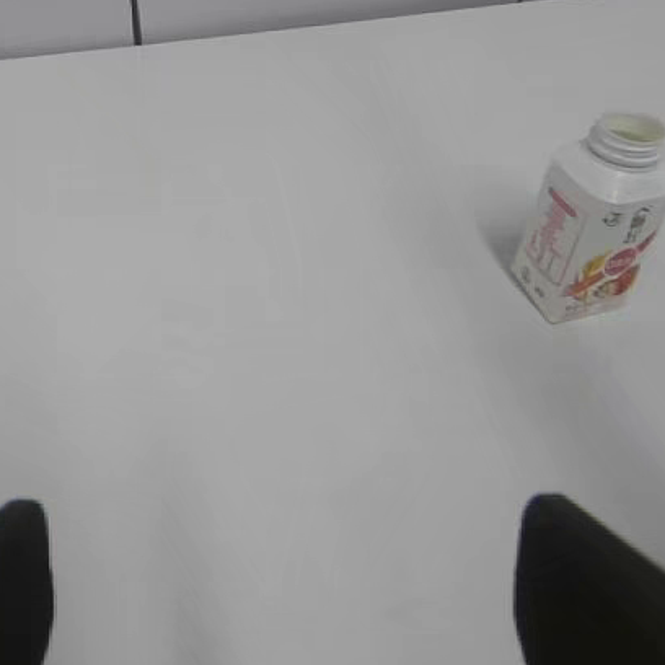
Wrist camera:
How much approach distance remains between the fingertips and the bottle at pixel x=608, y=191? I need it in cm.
about 29.4 centimeters

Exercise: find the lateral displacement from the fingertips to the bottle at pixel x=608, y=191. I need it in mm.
right by 164 millimeters

